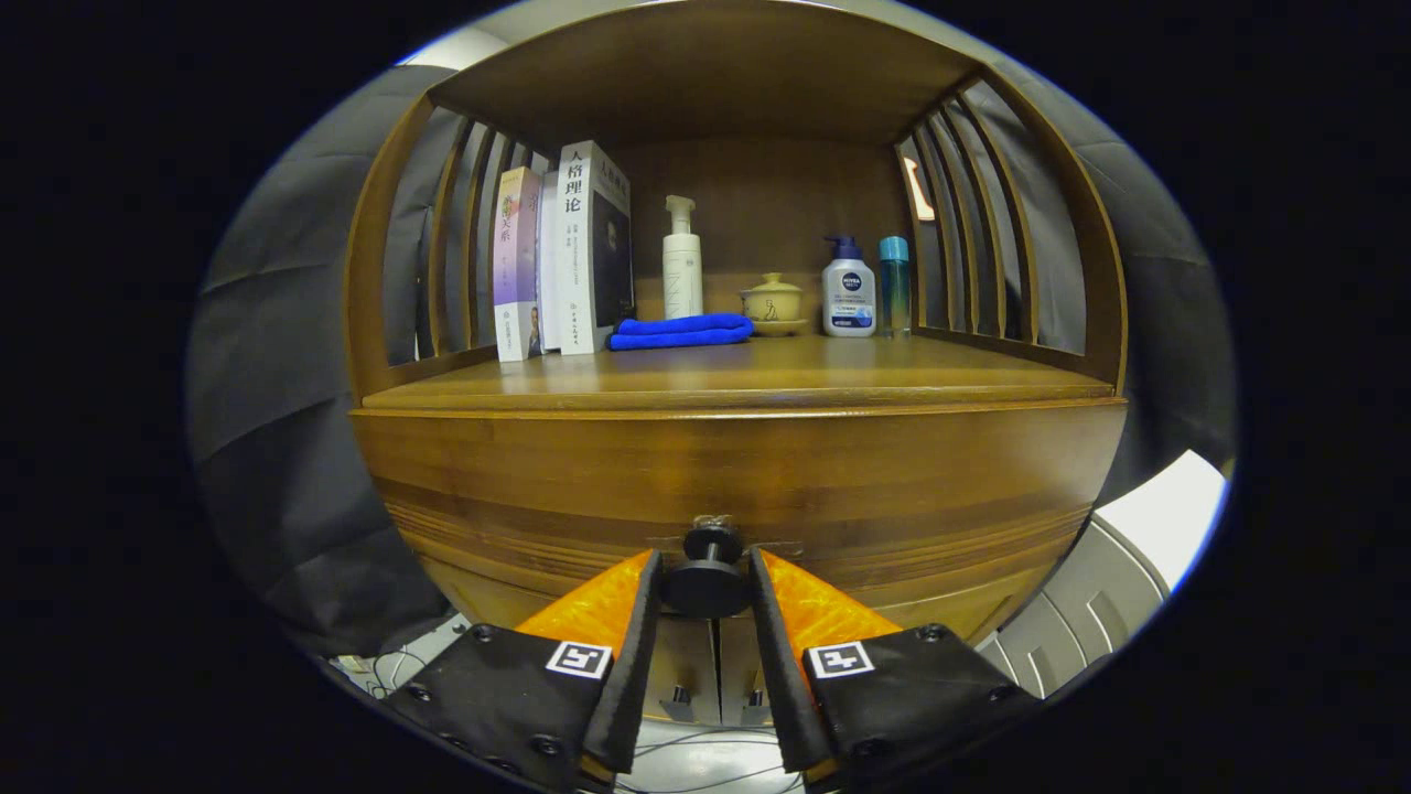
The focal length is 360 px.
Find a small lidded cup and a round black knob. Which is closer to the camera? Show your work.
Small lidded cup: pixel (773, 302), depth: about 37.5 cm
Round black knob: pixel (708, 573), depth: about 11.8 cm
Comparison: 11.8 < 37.5
Closer: round black knob
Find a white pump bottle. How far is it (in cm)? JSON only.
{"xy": [682, 263], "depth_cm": 35.8}
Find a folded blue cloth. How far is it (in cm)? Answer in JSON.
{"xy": [684, 330], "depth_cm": 32.6}
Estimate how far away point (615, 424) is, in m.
0.142
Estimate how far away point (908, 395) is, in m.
0.129
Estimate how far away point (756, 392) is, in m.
0.138
